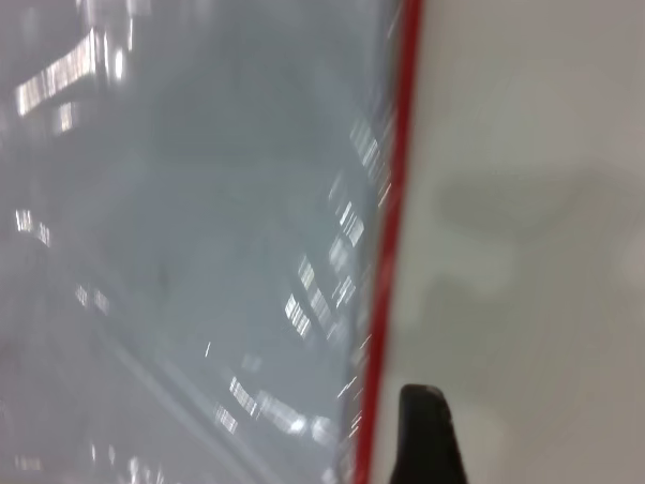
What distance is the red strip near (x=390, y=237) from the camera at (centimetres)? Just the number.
33.0
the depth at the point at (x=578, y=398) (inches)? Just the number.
12.9
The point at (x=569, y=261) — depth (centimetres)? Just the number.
32.2
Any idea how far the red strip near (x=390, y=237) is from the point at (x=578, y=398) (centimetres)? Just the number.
12.2
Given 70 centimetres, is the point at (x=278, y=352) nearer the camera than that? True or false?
true
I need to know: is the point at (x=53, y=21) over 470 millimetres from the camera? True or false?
false
